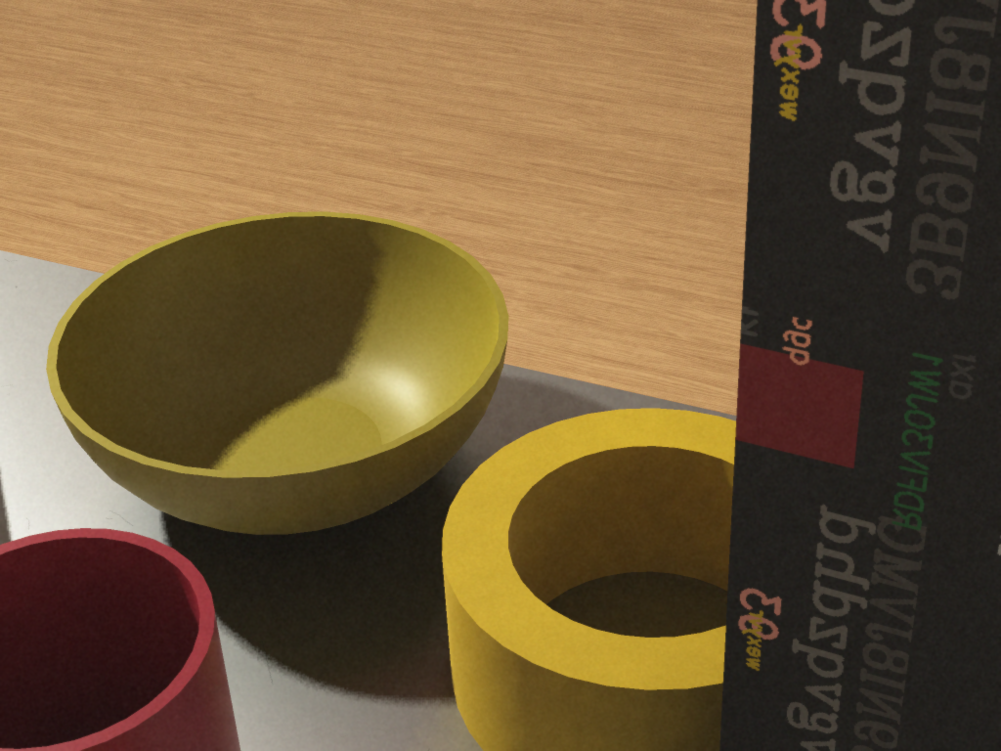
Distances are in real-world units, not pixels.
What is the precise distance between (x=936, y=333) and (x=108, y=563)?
186 mm

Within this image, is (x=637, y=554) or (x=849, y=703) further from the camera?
(x=637, y=554)

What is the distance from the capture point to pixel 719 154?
2.589 meters

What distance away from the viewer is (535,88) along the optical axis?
278.0 cm

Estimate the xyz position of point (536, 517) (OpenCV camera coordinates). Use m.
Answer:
(0.010, 0.040, 0.494)

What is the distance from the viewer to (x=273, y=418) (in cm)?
58.8

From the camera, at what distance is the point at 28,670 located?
15.46 inches

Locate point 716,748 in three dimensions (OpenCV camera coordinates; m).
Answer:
(0.053, 0.092, 0.437)

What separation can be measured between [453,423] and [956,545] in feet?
0.716

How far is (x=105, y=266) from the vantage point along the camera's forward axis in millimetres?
2407

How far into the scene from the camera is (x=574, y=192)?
2.517 meters

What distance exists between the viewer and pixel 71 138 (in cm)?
270.7

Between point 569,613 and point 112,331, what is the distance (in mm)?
181

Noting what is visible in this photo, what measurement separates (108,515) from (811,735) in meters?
0.274

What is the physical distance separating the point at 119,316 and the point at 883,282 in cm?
34.5

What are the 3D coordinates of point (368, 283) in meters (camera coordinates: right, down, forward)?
(-0.045, -0.032, 0.605)

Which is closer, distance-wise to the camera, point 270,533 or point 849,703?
point 849,703

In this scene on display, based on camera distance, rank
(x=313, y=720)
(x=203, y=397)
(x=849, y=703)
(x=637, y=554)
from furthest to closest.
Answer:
(x=203, y=397)
(x=637, y=554)
(x=313, y=720)
(x=849, y=703)

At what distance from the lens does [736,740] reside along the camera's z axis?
0.370 metres

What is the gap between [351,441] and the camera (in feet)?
1.890

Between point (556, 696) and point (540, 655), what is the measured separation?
0.43 inches

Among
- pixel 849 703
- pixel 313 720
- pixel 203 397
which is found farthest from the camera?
pixel 203 397
